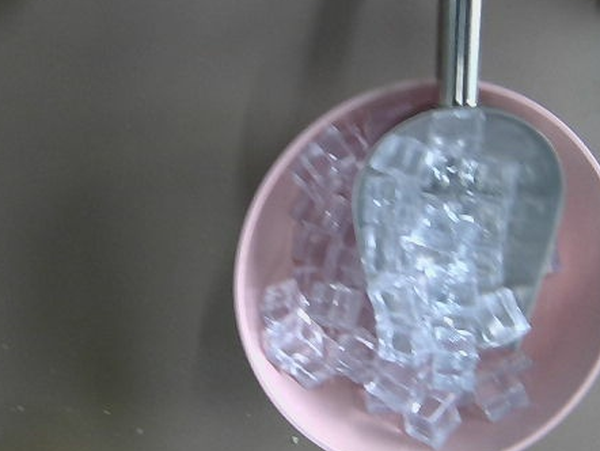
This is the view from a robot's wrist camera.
Estimate depth: the spot at pixel 554,394. 34.7 cm
What's the camera depth reading for the spot at pixel 422,165? 31.7 cm
camera to the spot at pixel 311,264 distance pls 37.8 cm
what depth is the spot at pixel 128,148 at 37.5 cm
Would you say the spot at pixel 394,306 sits under 16 cm away from the camera? No
What's the camera depth reading for the spot at pixel 501,332? 33.4 cm
Estimate depth: the spot at pixel 135,109. 37.3 cm
Quick check: how far is the spot at pixel 394,306 from the spot at pixel 311,264? 6.7 cm
